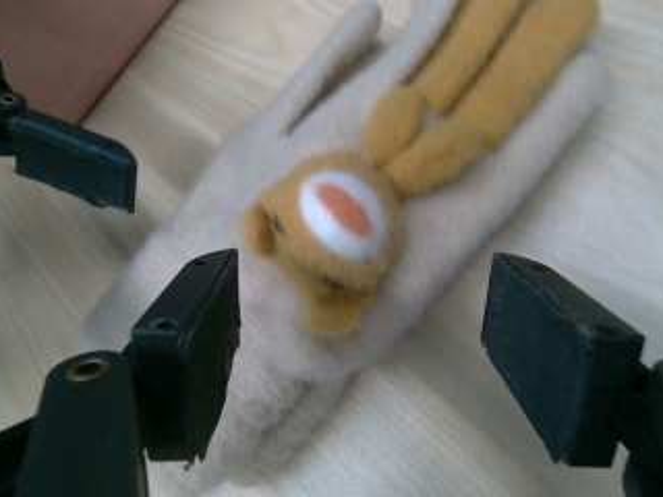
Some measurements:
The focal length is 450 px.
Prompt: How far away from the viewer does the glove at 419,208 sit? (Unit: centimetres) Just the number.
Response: 13.0

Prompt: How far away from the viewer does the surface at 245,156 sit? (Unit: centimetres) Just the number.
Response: 15.7

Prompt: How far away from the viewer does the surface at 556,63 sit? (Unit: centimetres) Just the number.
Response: 13.6

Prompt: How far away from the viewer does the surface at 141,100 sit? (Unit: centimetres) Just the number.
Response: 23.3

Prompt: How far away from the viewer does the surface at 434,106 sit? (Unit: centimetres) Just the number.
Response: 13.9

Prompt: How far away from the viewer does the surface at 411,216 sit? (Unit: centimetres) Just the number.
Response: 13.0

